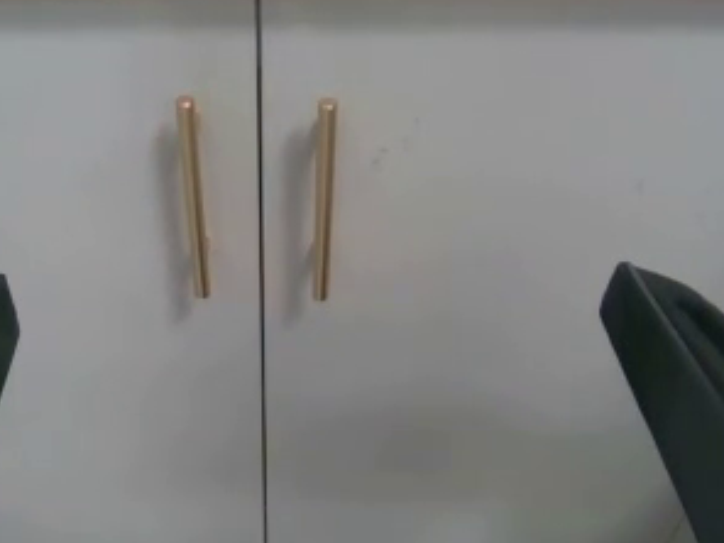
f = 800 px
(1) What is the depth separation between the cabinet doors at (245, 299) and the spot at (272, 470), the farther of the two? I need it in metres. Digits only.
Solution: 0.134
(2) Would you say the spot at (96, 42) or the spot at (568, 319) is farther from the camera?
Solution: spot at (568, 319)
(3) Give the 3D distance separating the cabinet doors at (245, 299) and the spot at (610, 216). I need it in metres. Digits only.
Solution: 0.249
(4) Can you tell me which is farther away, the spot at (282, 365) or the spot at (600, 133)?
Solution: spot at (282, 365)
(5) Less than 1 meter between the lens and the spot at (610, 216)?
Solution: Yes.
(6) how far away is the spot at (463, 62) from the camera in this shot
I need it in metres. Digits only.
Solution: 0.458
